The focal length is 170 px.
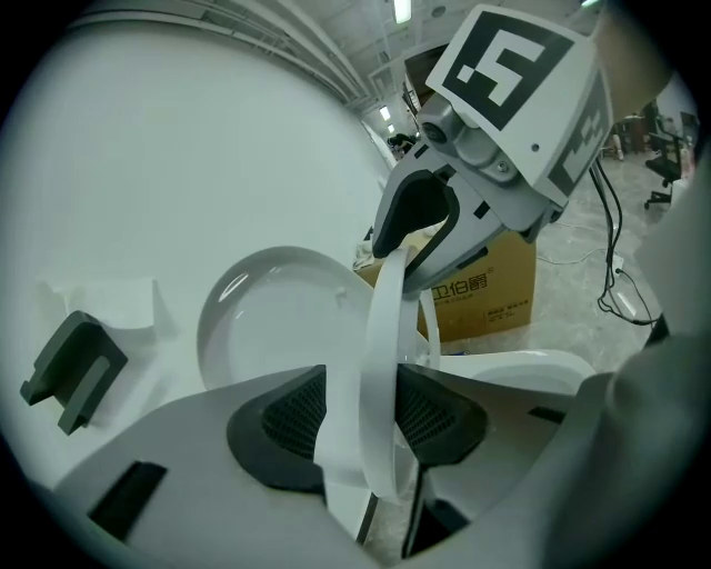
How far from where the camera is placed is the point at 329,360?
0.294 m

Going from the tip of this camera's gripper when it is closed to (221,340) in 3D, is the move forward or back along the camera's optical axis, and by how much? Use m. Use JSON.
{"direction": "forward", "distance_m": 0.069}

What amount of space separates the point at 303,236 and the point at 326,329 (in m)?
0.420

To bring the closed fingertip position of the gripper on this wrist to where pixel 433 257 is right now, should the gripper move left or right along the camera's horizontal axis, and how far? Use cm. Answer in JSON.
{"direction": "right", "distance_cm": 4.4}

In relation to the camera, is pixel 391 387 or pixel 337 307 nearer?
pixel 391 387

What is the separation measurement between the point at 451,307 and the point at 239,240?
89.7 centimetres

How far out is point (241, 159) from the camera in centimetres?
43.4

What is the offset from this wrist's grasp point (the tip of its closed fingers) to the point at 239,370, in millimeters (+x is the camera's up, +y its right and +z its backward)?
(-64, -163, -71)

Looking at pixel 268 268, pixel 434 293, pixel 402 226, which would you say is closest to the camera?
pixel 402 226

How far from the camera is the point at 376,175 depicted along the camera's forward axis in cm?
197.6

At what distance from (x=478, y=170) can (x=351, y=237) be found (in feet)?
2.895

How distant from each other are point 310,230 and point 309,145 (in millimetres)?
660

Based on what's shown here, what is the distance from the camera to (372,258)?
0.833 m

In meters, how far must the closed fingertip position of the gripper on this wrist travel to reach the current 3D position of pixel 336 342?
0.226

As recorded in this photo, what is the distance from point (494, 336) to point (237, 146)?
58.25 inches

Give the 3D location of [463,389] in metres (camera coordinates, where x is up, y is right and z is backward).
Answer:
(-0.040, 0.040, -0.049)

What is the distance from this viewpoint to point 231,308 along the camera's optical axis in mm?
205

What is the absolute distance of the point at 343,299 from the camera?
37.1 cm

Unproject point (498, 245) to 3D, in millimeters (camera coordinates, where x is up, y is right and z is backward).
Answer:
(143, 544, -526)

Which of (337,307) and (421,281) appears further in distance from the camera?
(337,307)

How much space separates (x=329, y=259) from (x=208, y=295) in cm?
22.6

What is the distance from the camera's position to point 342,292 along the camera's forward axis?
370 mm

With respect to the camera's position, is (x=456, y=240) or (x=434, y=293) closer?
(x=456, y=240)

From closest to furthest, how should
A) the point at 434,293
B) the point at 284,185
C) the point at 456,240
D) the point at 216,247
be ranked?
the point at 456,240 → the point at 216,247 → the point at 284,185 → the point at 434,293

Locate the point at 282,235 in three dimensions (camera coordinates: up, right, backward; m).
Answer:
(0.157, -0.245, -0.523)

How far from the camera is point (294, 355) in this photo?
0.826 feet

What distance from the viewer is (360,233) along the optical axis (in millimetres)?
1027
